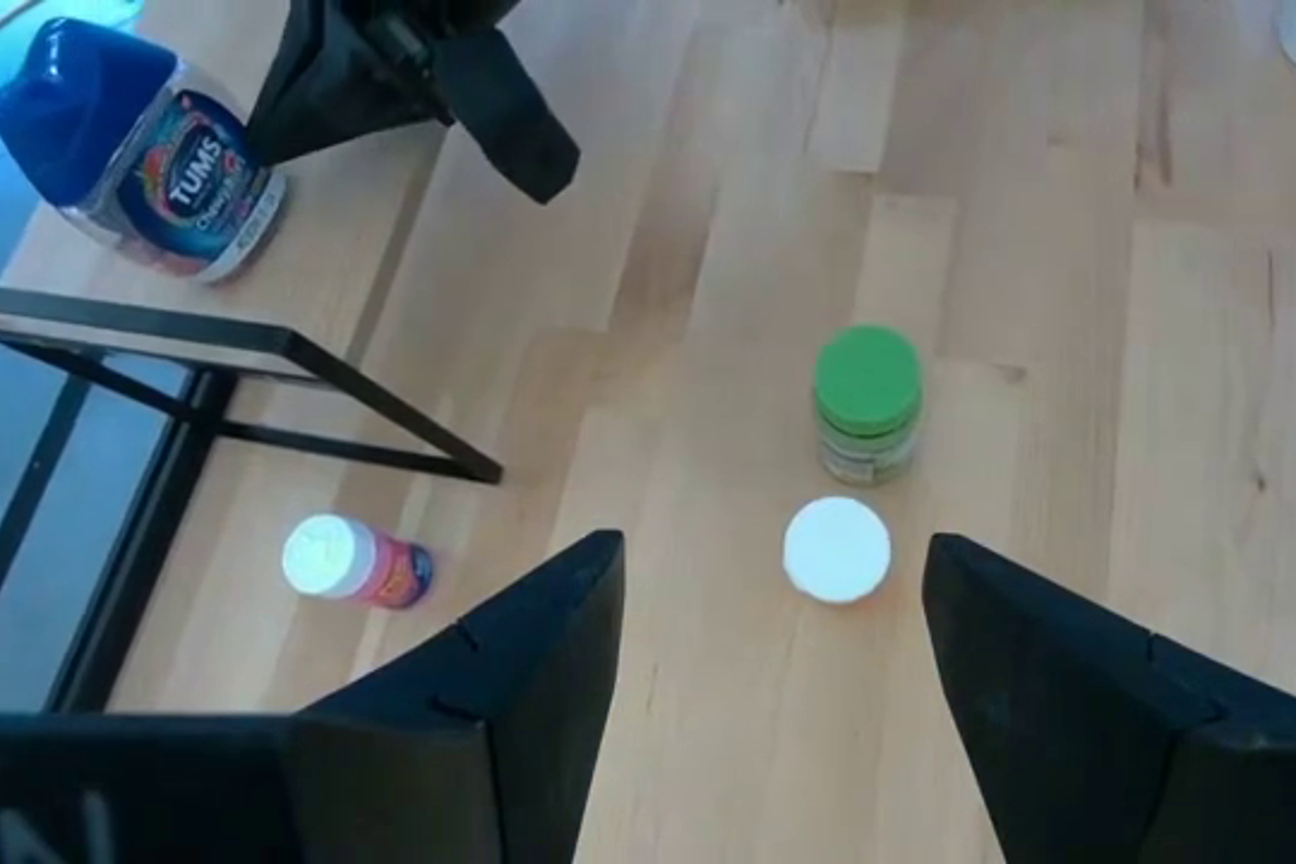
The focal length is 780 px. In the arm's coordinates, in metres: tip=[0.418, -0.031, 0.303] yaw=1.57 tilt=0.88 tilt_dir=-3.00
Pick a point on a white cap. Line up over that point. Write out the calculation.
White cap: at (836, 560)
Where the gripper would land: (836, 788)
Error right in the image: about 0.008 m
Error up in the image: about 0.082 m
Image right, in the arm's axes = (cos(yaw), sin(yaw)) = (cos(1.57), sin(1.57)) = (0.001, 1.000)
Image up, in the arm's axes = (-sin(yaw), cos(yaw)) = (-1.000, 0.001)
Move = error right * image right + error up * image up = 0.008 * (0.001, 1.000) + 0.082 * (-1.000, 0.001) = (-0.082, 0.008) m
Target = tip + move = (0.418, -0.031) + (-0.082, 0.008) = (0.336, -0.023) m
Length of the move = sqrt((-0.082)^2 + 0.008^2) = 0.082 m
Lined up already (within 0.02 m)? 0.082 >= 0.02, so no
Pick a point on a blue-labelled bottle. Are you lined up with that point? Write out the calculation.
Blue-labelled bottle: at (116, 123)
Where the gripper would land: (836, 788)
Error right in the image: about -0.251 m
Error up in the image: about 0.212 m
Image right, in the arm's axes = (cos(yaw), sin(yaw)) = (cos(1.57), sin(1.57)) = (0.001, 1.000)
Image up, in the arm's axes = (-sin(yaw), cos(yaw)) = (-1.000, 0.001)
Move = error right * image right + error up * image up = -0.251 * (0.001, 1.000) + 0.212 * (-1.000, 0.001) = (-0.212, -0.251) m
Target = tip + move = (0.418, -0.031) + (-0.212, -0.251) = (0.206, -0.282) m
Length of the move = sqrt((-0.212)^2 + (-0.251)^2) = 0.329 m
Lined up (within 0.02 m)? 0.329 >= 0.02, so no
